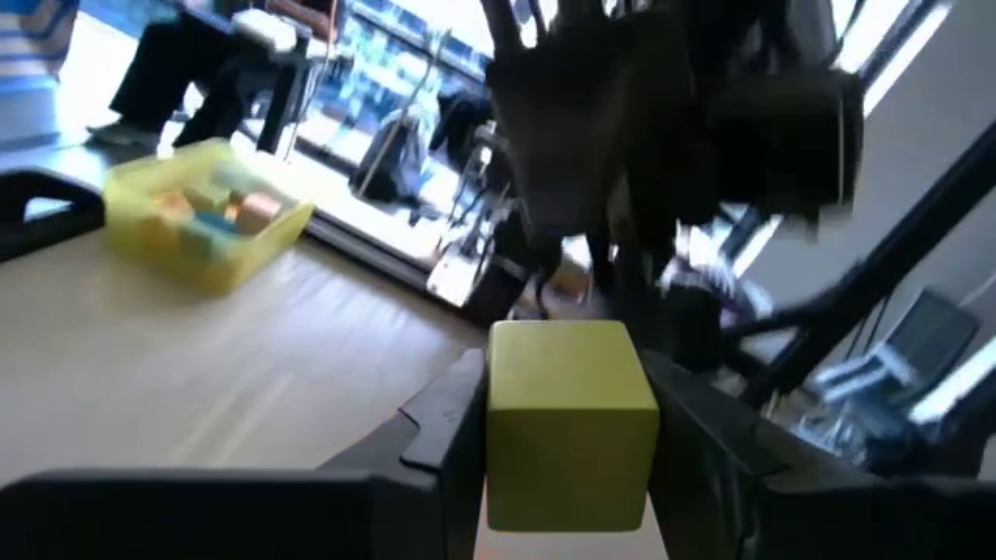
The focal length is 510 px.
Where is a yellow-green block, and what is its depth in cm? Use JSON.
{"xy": [571, 403], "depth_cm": 8.4}
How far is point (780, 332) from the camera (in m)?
0.60
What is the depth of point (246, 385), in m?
0.38
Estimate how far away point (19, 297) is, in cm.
35.1
